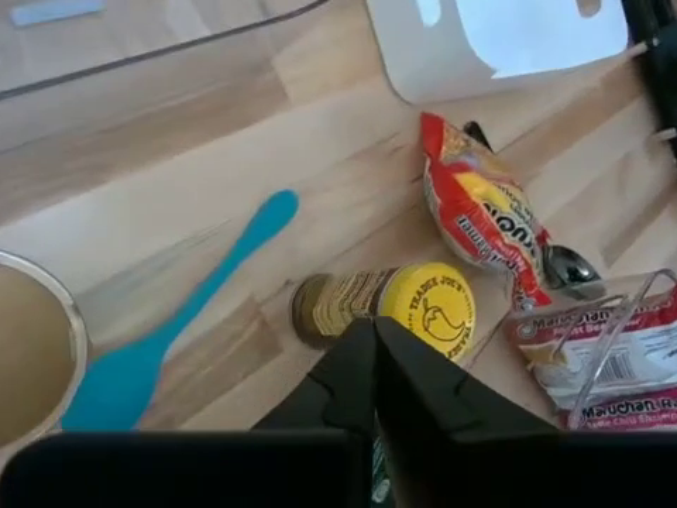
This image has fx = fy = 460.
The camera sees the point at 96,68 at a depth of 24.2 cm.
Subtracting the depth of the point at 378,377 from that of the point at 356,147 gives 23.8 cm.
From the lens, the point at 277,41 is about 30.0 cm away.
Weighing the point at 573,177 against the point at 165,107 for camera distance, the nearer is the point at 165,107.
The distance between the lens and the point at 392,325 is 10.1 cm.
